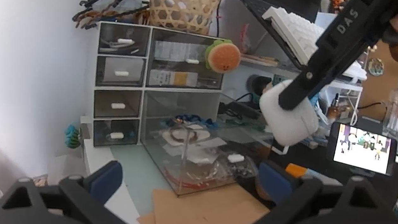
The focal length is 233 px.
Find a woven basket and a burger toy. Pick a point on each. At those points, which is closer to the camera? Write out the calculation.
Woven basket: pixel (184, 7), depth: about 30.7 cm
Burger toy: pixel (222, 58), depth: about 35.5 cm
Depths: 30.7 < 35.5
Closer to the camera: woven basket
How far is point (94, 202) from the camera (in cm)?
7.3
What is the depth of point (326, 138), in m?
0.49
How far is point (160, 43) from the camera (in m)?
0.34
